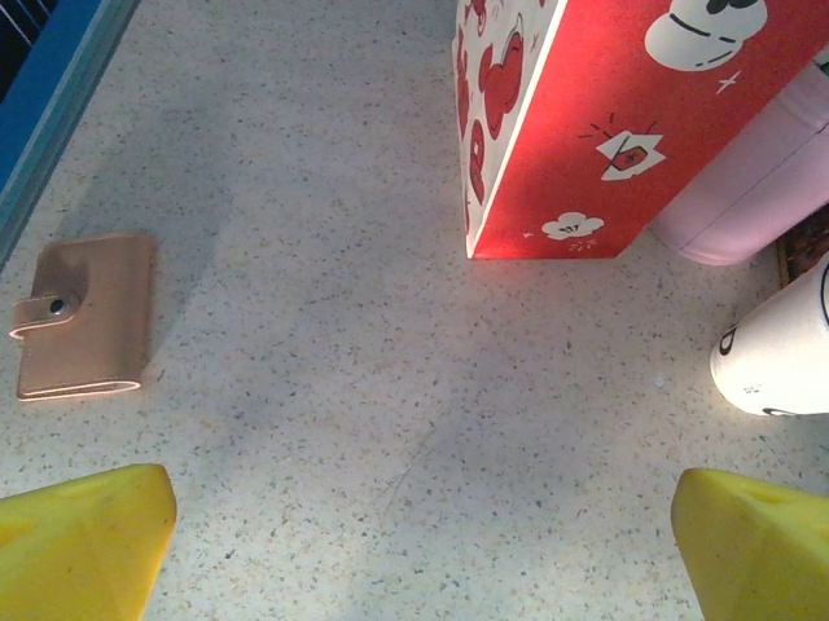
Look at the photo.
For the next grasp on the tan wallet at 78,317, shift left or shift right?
Left

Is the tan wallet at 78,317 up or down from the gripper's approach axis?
Down

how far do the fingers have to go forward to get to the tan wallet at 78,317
~20.6 centimetres

